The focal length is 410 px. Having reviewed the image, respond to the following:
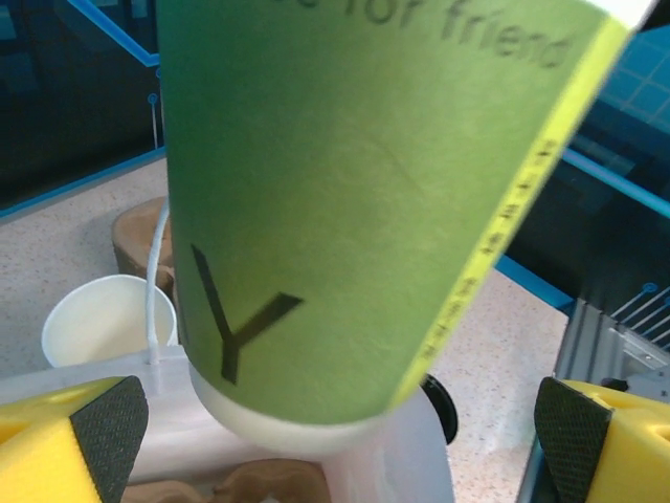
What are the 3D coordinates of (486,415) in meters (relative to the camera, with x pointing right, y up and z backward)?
(0.196, -0.212, -0.523)

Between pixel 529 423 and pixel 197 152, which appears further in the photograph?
pixel 529 423

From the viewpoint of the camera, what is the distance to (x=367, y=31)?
46 millimetres

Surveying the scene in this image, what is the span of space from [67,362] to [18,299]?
25.5 cm

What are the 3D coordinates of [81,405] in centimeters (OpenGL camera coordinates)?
(-4.7, -2.8, -7.5)

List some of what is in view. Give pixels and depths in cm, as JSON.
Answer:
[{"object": "takeout coffee", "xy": [345, 210], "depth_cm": 5.7}]

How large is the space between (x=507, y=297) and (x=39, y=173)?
74.2cm

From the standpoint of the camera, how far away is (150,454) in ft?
0.957

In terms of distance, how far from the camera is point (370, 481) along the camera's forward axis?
269 millimetres

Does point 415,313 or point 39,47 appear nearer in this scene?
point 415,313

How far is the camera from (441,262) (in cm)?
6.4

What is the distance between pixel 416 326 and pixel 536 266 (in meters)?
0.762

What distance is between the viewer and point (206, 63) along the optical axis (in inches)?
2.21

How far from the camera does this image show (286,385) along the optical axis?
3.05 inches

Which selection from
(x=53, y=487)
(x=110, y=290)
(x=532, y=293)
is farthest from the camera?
(x=532, y=293)

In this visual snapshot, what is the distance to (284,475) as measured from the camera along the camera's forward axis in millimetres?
381

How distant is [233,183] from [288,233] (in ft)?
0.036

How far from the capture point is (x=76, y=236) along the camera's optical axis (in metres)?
0.547
